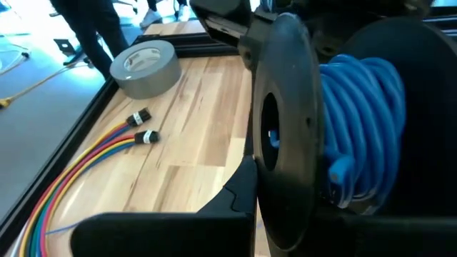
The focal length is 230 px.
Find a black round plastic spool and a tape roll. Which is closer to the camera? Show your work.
Black round plastic spool: at (288, 97), depth ~ 7.4 cm
Tape roll: at (145, 68), depth ~ 45.2 cm
Compare the depths: 7.4 < 45.2
Closer: black round plastic spool
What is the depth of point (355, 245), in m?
0.035
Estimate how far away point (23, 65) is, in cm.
251.7
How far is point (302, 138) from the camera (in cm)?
6.5
